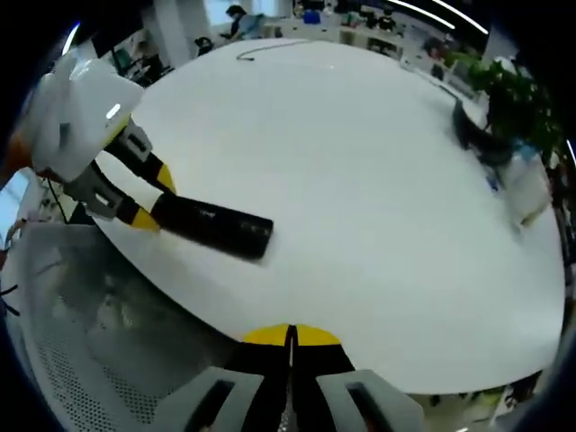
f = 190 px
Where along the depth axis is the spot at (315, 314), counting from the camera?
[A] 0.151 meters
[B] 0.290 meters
[A] 0.151 meters
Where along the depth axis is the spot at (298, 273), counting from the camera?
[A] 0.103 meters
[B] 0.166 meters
[B] 0.166 meters
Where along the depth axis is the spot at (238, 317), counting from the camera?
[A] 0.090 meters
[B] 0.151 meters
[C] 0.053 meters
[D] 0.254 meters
[B] 0.151 meters
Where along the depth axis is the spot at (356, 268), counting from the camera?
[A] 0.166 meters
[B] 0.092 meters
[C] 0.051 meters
[A] 0.166 meters
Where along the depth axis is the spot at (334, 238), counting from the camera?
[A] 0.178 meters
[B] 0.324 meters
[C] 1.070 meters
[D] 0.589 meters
[A] 0.178 meters
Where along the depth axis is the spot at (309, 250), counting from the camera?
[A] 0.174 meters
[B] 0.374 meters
[A] 0.174 meters
